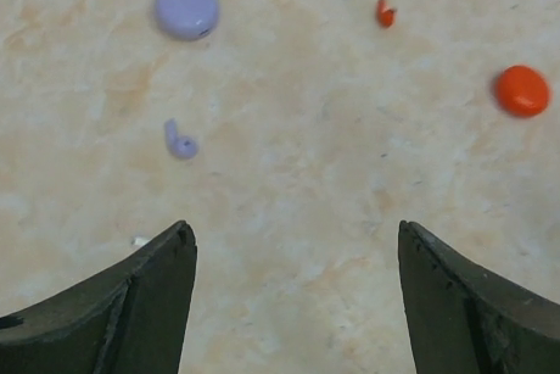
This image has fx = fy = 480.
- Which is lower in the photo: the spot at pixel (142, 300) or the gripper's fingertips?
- The spot at pixel (142, 300).
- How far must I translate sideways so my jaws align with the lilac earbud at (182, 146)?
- Left 0.082 m.
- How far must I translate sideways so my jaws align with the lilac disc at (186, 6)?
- Left 0.088 m.
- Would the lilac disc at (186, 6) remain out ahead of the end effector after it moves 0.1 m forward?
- Yes.
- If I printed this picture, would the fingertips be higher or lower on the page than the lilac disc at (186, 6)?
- Lower.
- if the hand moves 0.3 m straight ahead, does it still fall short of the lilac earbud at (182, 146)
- No.
